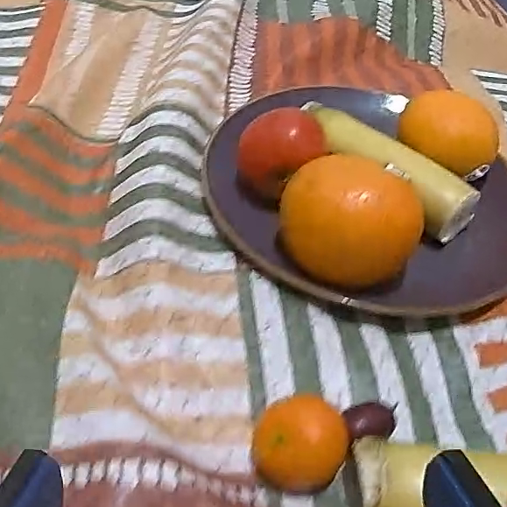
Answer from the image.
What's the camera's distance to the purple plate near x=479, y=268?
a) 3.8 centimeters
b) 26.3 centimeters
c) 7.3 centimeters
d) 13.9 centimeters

b

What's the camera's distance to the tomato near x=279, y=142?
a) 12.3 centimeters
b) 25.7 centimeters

b

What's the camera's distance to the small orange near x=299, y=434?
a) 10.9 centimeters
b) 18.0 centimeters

b

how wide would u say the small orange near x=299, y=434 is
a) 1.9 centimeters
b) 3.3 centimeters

b

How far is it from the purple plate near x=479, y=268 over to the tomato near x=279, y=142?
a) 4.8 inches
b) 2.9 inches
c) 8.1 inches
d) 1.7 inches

a

